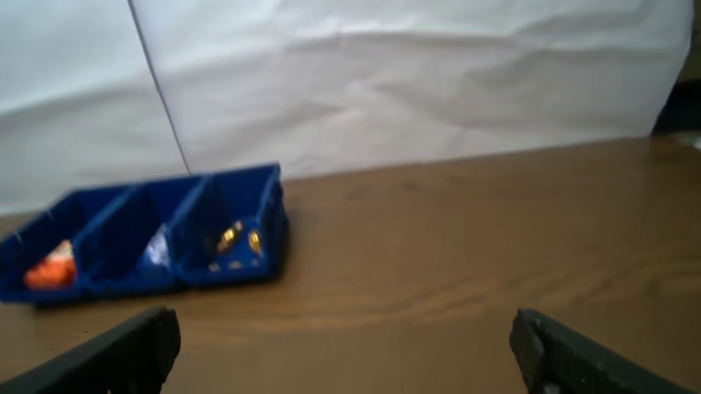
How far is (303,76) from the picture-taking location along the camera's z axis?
1.774ft

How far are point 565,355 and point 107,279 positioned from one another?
44.9cm

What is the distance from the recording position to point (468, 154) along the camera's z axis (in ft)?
1.983

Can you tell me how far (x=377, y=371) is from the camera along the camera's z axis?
0.285 m

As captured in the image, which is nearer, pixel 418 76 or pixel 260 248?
pixel 260 248

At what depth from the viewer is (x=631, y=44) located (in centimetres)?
52.6

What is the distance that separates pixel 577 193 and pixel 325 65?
0.394 metres

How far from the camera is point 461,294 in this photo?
0.345m

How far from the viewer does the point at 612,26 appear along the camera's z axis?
51.4cm

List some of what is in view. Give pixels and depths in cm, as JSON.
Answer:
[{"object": "gold candies", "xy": [234, 238], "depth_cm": 47.6}, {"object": "tray", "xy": [277, 223], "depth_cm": 42.9}]

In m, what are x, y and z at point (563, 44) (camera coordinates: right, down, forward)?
(0.317, -0.231, 0.525)

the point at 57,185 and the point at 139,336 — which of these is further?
the point at 57,185

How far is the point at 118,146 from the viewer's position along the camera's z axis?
589mm

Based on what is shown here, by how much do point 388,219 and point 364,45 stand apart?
10.12 inches

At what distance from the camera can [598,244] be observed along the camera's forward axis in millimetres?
382

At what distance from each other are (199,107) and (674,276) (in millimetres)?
622

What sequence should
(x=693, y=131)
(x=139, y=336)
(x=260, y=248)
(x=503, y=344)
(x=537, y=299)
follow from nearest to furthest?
1. (x=139, y=336)
2. (x=503, y=344)
3. (x=537, y=299)
4. (x=260, y=248)
5. (x=693, y=131)

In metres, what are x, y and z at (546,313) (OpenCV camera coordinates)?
(0.173, 0.099, 0.312)
